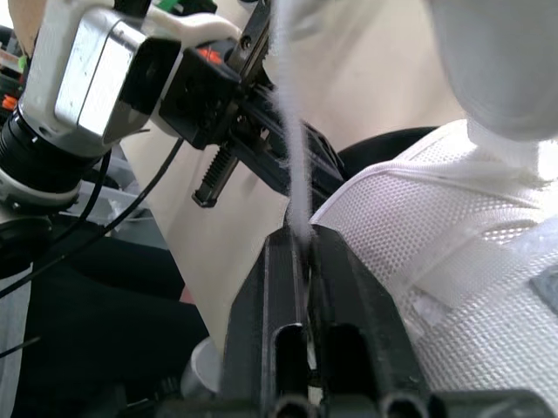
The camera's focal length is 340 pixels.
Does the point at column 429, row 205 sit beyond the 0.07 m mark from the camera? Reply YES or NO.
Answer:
YES
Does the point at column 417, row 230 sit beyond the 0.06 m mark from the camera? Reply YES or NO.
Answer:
YES
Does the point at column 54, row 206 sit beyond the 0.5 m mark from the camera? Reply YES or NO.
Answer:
NO
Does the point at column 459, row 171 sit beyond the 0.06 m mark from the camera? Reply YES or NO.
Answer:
YES
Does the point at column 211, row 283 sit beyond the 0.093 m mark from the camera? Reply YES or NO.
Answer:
YES
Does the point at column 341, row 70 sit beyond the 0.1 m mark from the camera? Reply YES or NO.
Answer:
YES
